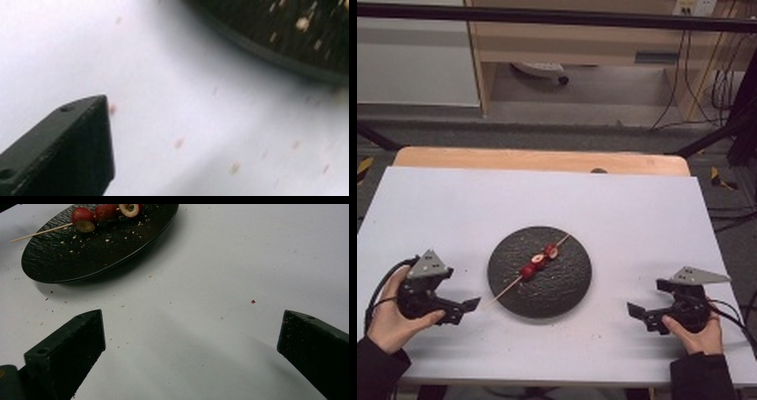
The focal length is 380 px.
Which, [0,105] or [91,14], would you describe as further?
[91,14]

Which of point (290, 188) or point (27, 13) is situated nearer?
point (290, 188)

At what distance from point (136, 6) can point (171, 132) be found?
7.0 centimetres

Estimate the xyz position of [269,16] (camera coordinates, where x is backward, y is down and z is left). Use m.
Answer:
(-0.164, -0.036, -0.042)

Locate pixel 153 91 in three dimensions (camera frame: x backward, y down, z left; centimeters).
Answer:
(-16.6, -0.3, 0.8)

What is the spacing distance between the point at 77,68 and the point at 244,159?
3.23 inches

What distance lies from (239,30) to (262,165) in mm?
55

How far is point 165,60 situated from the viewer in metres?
0.173

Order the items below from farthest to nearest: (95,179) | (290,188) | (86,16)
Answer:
1. (86,16)
2. (290,188)
3. (95,179)

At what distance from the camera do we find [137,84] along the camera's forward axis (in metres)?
0.168

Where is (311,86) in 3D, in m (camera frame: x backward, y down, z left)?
(-0.162, -0.005, -0.061)

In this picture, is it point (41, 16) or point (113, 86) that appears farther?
point (41, 16)

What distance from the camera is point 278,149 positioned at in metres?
0.149

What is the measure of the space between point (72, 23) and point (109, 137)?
0.103 metres

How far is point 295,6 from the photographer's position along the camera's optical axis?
170mm

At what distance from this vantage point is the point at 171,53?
0.574 feet

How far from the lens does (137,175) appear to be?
0.148 meters

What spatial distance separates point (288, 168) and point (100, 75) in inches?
3.48

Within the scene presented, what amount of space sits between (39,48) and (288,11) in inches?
4.45

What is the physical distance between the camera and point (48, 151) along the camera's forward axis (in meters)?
0.075

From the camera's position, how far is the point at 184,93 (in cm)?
16.4

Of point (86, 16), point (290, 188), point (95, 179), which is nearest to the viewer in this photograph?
point (95, 179)

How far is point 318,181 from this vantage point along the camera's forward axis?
0.142 meters
